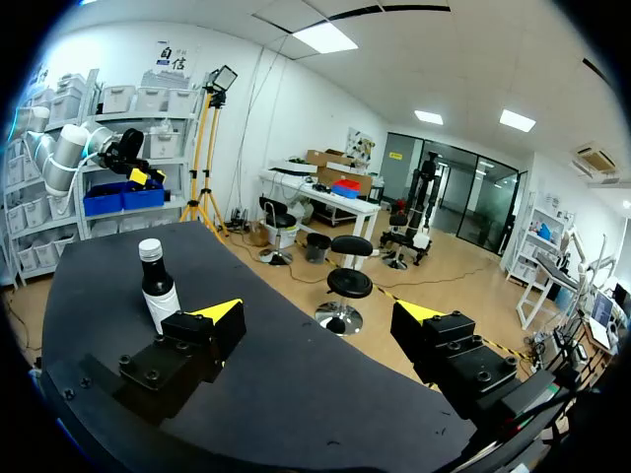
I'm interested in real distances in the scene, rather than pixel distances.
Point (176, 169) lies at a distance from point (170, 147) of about 0.5 m.
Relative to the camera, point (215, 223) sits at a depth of 2.5 m.
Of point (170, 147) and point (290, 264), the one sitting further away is point (290, 264).
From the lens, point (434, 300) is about 1.9 m away.
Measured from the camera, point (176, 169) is 1.8 m away.
